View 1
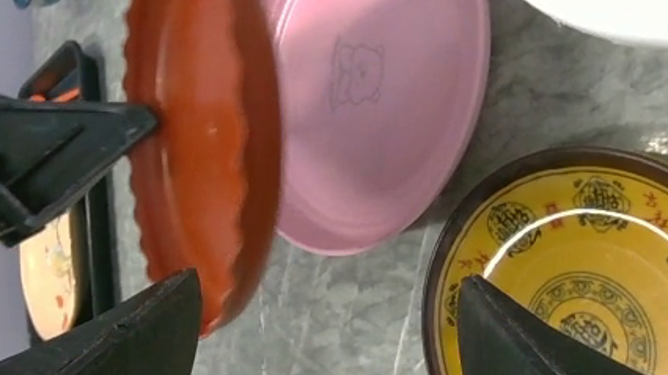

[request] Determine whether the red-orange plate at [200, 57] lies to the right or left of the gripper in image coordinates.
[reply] left
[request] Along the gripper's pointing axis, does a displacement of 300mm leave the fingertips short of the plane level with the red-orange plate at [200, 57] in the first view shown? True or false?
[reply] false
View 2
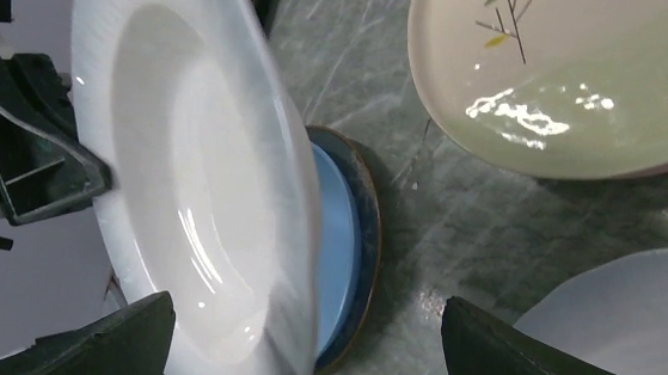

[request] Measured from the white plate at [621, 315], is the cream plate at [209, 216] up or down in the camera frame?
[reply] up
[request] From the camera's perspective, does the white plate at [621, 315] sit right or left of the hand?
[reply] right
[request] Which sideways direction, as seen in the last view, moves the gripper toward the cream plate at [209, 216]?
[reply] left
